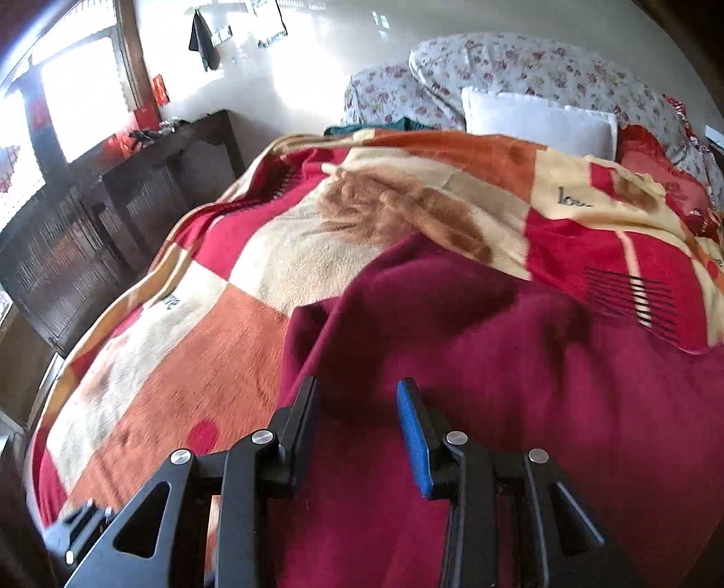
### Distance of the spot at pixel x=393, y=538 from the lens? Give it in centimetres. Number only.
7.9

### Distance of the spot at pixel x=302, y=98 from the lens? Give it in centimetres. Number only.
100.9

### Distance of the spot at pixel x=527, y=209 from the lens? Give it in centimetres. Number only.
26.1

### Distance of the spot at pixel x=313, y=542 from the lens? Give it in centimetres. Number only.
8.2

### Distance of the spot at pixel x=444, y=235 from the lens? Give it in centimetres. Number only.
22.3

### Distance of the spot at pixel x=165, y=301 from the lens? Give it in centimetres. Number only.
26.8

